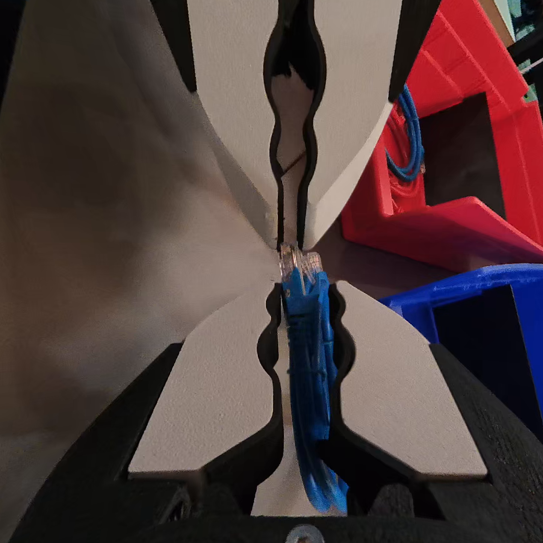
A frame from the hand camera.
| farther from camera (the spot at (265, 85) vs the spot at (145, 180)) | The spot at (145, 180) |
| the spot at (498, 321) camera distance | 0.28 m |
| the spot at (248, 77) depth estimate | 0.11 m |
| closer to camera (the spot at (148, 201) vs the spot at (169, 521)) | The spot at (169, 521) |
| the spot at (163, 392) depth from viewpoint | 0.08 m |
| est. distance the spot at (248, 77) to the spot at (145, 180) | 0.09 m |
